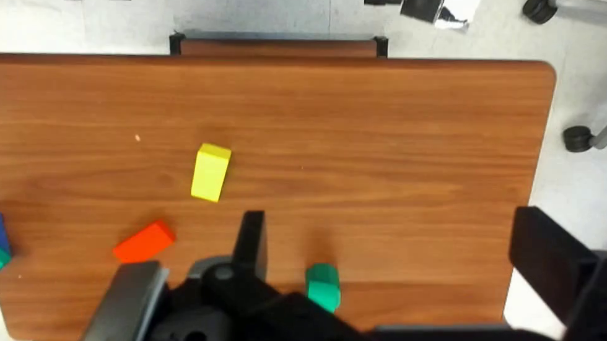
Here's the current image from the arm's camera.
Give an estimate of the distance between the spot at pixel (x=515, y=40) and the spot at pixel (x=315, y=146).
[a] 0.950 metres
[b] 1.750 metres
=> a
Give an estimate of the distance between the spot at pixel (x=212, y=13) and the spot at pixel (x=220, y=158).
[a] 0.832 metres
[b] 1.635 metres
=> a
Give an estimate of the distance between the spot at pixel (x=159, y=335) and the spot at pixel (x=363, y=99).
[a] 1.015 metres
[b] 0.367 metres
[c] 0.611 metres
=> b
